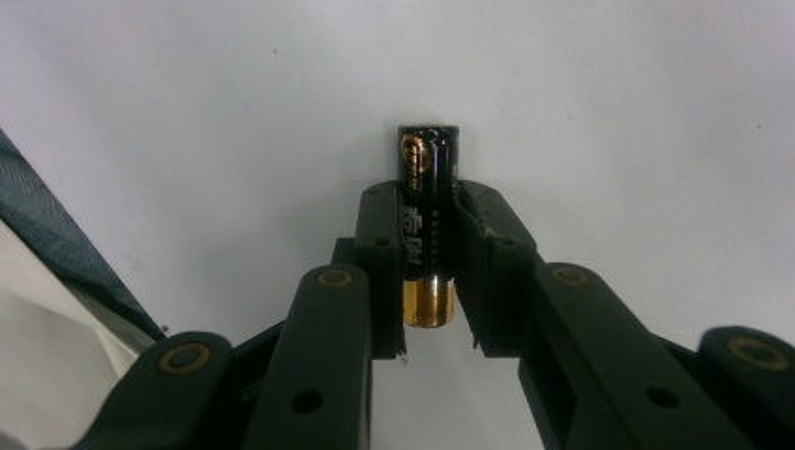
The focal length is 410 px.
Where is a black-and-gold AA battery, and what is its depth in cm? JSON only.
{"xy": [428, 143], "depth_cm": 8.2}
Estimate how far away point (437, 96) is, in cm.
10.0
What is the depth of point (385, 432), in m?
0.126
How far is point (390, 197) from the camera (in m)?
0.086
